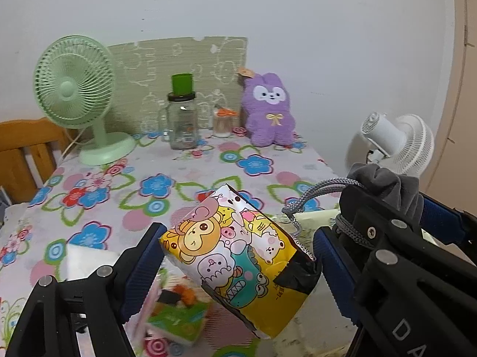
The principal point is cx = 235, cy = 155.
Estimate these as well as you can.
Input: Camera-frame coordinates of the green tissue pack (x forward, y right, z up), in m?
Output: 0.188, -0.063, -0.155
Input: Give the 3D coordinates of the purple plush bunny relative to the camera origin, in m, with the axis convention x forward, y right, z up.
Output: 0.573, 0.076, 0.148
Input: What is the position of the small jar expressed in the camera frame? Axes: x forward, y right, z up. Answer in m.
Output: 0.618, -0.042, 0.115
